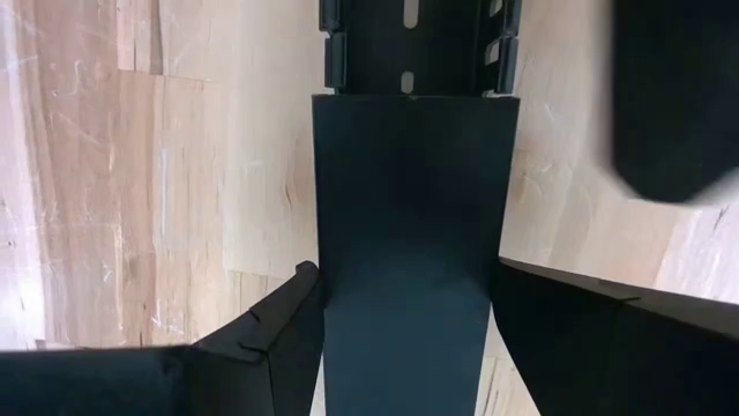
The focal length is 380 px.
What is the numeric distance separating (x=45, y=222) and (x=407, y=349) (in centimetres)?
16.1

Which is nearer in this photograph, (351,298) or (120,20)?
(351,298)

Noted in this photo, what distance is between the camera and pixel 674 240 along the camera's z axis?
0.15m

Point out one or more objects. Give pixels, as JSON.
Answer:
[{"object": "slotted bar", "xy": [417, 46]}]

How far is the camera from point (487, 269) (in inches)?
4.02

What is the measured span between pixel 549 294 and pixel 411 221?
0.117ft

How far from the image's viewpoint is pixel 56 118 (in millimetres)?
148

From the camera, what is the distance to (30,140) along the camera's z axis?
5.94 inches

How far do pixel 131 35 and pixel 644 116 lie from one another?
0.625ft

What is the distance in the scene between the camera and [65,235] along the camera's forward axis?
0.16m

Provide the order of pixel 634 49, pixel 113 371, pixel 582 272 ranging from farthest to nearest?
pixel 582 272 → pixel 634 49 → pixel 113 371

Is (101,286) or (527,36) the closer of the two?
(527,36)

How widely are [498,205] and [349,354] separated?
2.42 inches

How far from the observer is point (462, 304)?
0.348ft

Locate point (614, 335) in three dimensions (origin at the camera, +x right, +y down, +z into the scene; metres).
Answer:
(0.042, 0.021, 0.065)

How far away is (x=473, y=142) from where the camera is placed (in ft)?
0.29

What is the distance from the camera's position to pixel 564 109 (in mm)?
138

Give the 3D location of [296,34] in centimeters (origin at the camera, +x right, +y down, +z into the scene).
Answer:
(-2.8, -6.4, 13.6)
